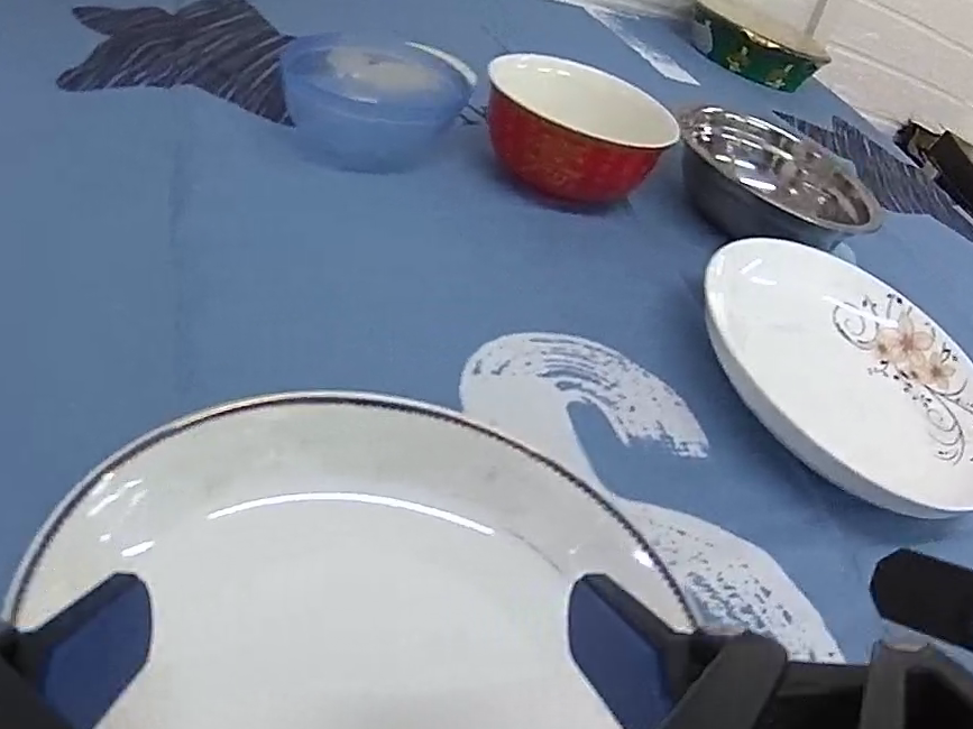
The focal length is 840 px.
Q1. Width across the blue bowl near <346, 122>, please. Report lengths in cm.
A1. 8.7

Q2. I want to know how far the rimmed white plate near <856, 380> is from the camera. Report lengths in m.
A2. 0.375

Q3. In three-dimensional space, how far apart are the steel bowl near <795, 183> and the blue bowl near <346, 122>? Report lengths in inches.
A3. 11.6

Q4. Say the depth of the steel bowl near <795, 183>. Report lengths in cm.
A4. 48.3

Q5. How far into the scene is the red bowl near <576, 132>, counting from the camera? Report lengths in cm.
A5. 38.6

